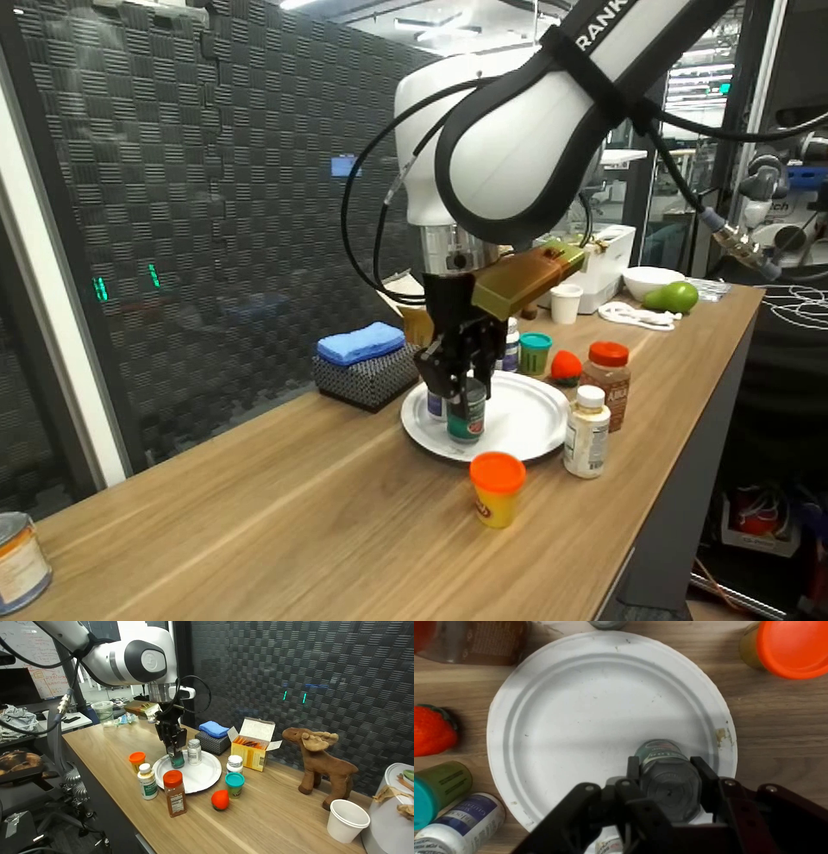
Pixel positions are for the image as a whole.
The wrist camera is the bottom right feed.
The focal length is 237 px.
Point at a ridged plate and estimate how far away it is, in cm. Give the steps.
Pixel: (589, 711)
Edge pixels: (487, 750), (718, 689)
Size in the image = √((718 − 487)² + (750 − 689)²) = 239 px
Actual size ≈ 20.5 cm
Depth = focal length × actual size ÷ size in the image = 237 × 20.5 ÷ 239 = 20.3 cm
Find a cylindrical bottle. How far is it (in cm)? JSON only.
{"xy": [669, 794], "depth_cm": 14.8}
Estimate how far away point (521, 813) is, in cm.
23.3
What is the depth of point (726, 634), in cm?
18.6
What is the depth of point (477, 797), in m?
0.242
